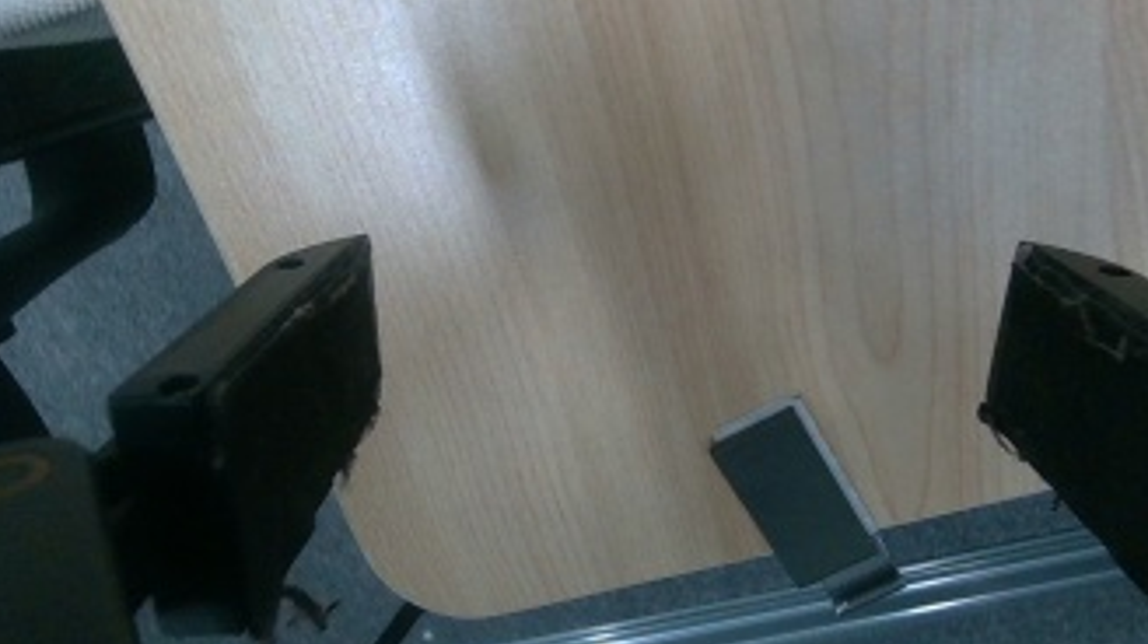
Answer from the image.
For the grey bracket, is its width over 0.0099m? Reply YES or NO.
Answer: YES.
Please tell me the depth of the grey bracket as seen from the camera. I need it in meters.
Answer: 0.162m.
